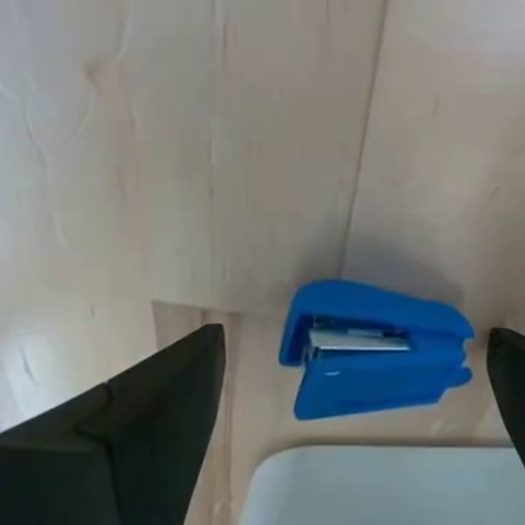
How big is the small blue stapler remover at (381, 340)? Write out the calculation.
Real size ≈ 3.9 cm
Edge pixels: (281, 354), (473, 329)
Apparent size = √((473 - 281)² + (354 - 329)²) = 194 px
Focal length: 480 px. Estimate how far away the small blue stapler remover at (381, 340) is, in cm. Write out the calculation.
Depth = focal length · real size / apparent size = 480 · 3.9 / 194 = 9.6 cm
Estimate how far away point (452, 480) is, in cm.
12.2
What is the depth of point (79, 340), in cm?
12.3
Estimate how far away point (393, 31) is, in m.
0.076
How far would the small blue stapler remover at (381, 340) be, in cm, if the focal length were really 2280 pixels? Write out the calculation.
Depth = focal length · real size / apparent size = 2280 · 3.9 / 194 = 45.8 cm
